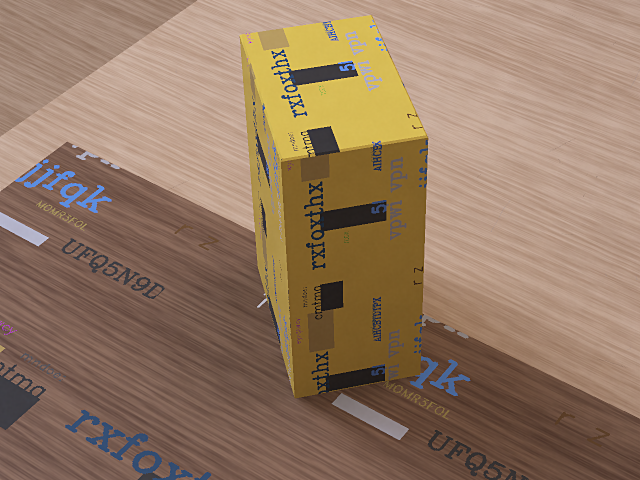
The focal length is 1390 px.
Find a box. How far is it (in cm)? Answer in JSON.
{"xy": [337, 202], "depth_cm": 58.3}
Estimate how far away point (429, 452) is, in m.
0.636
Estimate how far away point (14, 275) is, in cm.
73.0
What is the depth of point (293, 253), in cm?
59.7
